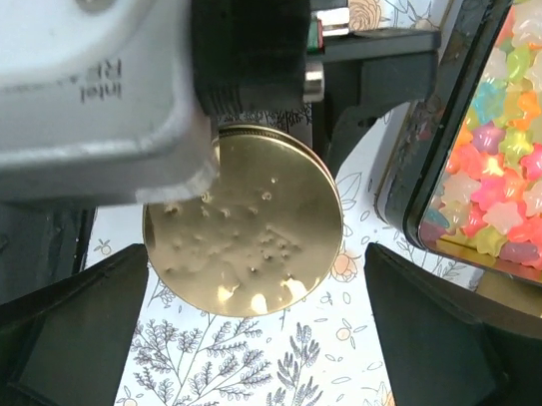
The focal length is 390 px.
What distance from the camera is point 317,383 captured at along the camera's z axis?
0.866 ft

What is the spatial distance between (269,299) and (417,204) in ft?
0.27

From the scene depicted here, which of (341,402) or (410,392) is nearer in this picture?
(410,392)

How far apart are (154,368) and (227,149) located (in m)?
0.17

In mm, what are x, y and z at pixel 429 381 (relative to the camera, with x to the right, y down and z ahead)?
(38, 43, 94)

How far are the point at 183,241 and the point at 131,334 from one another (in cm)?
4.4

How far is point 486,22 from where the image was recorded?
17.6cm

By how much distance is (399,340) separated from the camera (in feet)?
0.37

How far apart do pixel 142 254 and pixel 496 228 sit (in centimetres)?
20.4

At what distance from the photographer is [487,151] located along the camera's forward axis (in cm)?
22.5

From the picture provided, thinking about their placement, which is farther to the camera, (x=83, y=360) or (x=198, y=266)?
(x=198, y=266)

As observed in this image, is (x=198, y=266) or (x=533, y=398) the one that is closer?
(x=533, y=398)

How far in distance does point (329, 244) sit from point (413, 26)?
138 mm

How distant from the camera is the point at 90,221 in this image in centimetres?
22.8

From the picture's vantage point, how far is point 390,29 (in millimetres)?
126

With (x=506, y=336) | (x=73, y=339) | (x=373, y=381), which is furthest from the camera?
(x=373, y=381)

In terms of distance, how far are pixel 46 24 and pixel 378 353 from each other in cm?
26.8

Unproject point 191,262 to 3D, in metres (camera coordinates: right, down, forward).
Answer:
(-0.034, 0.025, 0.164)

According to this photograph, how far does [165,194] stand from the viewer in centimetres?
6.6

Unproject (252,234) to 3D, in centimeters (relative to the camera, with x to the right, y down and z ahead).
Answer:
(-0.8, 1.3, 16.3)

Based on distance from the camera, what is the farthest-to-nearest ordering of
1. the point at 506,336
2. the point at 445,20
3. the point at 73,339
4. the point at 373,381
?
the point at 373,381
the point at 445,20
the point at 73,339
the point at 506,336

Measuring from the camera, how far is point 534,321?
80 mm

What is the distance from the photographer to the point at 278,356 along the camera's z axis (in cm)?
25.7
